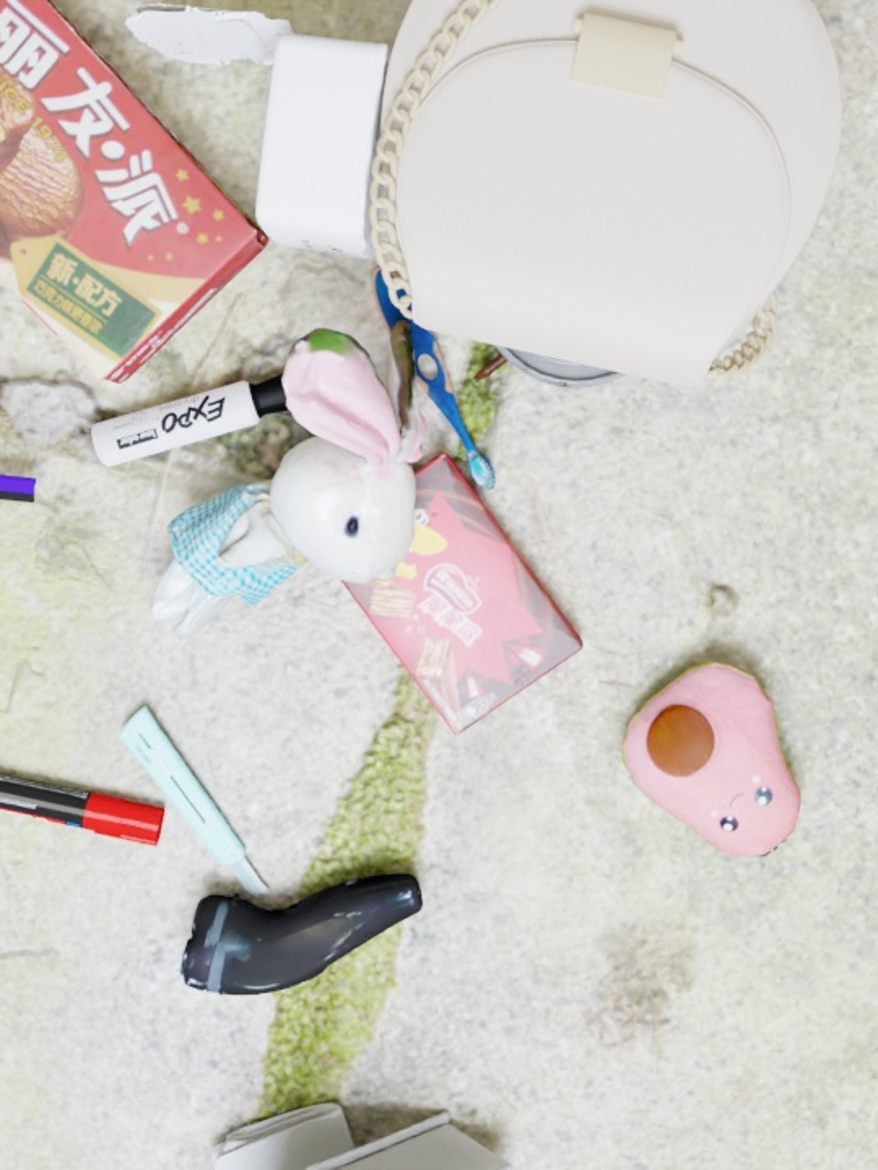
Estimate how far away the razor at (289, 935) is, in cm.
84.2
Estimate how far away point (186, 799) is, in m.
0.843
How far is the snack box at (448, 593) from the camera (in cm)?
82.6
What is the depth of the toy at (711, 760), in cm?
82.7
